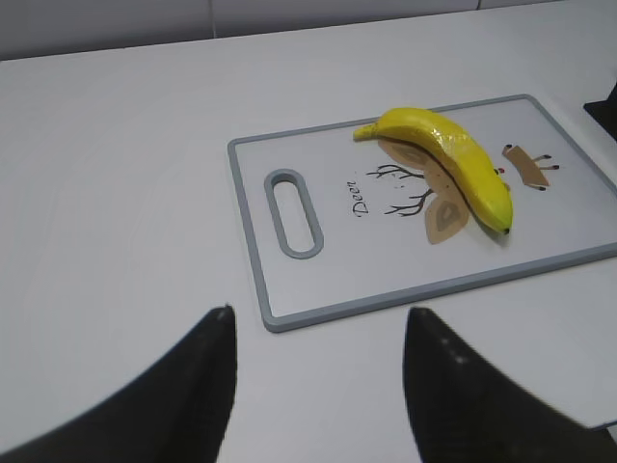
Prompt: How far are the pincers' tips from the board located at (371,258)? Measure in cm.
Response: 29.9 cm

